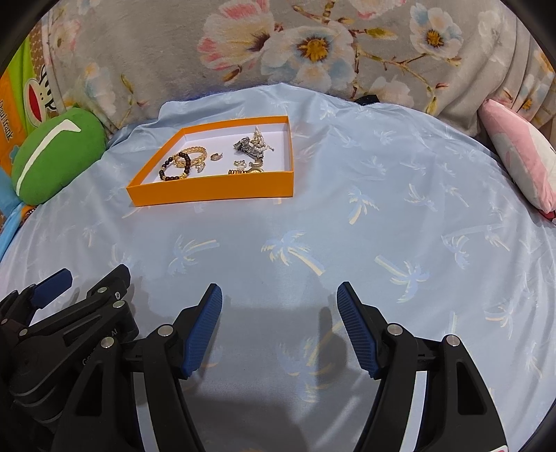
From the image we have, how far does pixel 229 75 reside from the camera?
394 millimetres

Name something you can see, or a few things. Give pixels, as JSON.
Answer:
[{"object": "pink pillow", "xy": [521, 156]}]

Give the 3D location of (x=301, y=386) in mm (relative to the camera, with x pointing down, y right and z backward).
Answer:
(88, 13, -102)

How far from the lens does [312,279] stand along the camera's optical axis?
15.5cm

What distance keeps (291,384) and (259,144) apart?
12.24 inches

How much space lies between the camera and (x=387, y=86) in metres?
0.394

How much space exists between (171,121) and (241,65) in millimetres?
206

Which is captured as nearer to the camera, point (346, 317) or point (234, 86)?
point (346, 317)

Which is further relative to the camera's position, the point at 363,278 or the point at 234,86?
the point at 234,86

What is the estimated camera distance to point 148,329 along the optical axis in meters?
0.126

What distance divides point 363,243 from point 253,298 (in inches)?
4.06

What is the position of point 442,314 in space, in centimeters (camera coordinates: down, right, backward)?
(6.2, 12.5, -12.1)

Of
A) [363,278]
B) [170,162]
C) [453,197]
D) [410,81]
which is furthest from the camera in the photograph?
[410,81]

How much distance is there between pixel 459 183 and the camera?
0.831 feet

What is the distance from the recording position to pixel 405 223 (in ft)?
0.630

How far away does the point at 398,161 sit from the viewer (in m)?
0.288

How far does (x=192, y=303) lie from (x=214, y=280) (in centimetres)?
2.6

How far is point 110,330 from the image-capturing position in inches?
2.76
